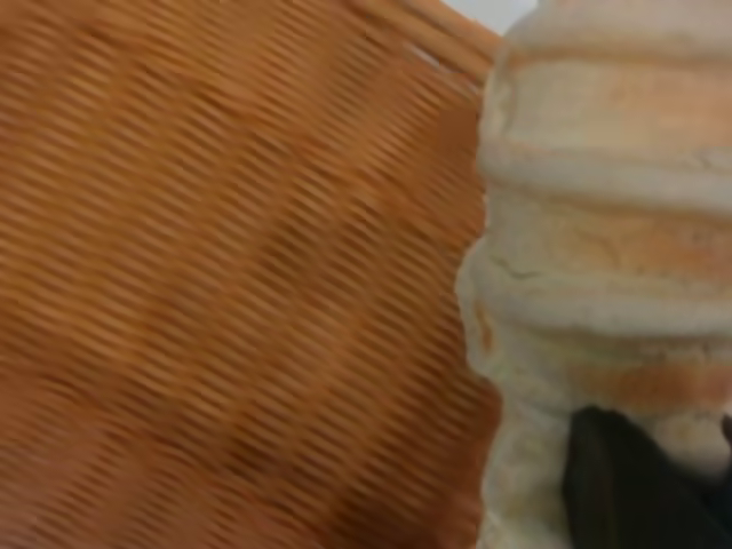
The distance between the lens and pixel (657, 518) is 8.7 cm.
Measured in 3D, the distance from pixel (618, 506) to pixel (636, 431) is 2.3 cm.
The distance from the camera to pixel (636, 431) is 11.1 cm.
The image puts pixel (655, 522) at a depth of 8.7 cm.
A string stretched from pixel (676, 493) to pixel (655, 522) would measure 1.0 cm.
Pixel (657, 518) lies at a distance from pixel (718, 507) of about 2.8 cm.
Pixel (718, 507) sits 10.8 cm from the camera.
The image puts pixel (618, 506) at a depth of 9.1 cm.
